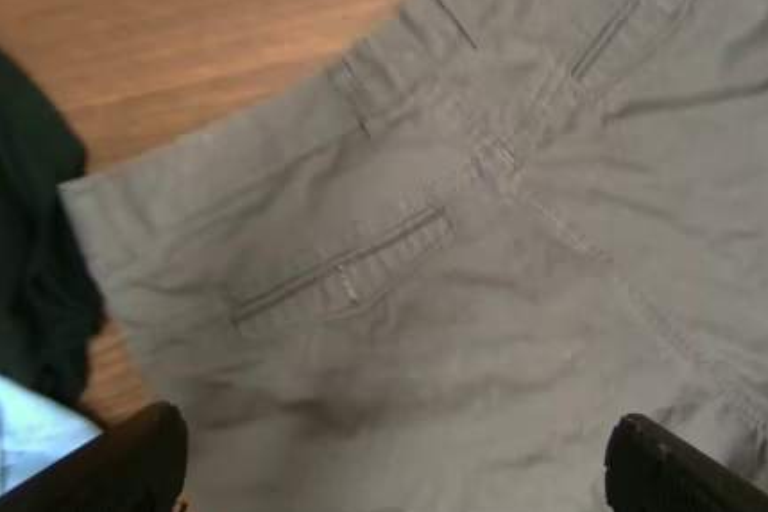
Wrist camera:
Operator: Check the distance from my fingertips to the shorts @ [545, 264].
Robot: around 0.257m
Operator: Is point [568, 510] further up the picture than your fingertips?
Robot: no
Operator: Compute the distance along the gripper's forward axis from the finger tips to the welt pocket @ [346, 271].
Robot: around 0.214m
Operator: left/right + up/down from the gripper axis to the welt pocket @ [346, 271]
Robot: left: 0.031m and down: 0.094m
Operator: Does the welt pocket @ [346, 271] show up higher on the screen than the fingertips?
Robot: yes
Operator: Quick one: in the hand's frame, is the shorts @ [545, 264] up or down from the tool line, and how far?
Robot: down: 0.095m
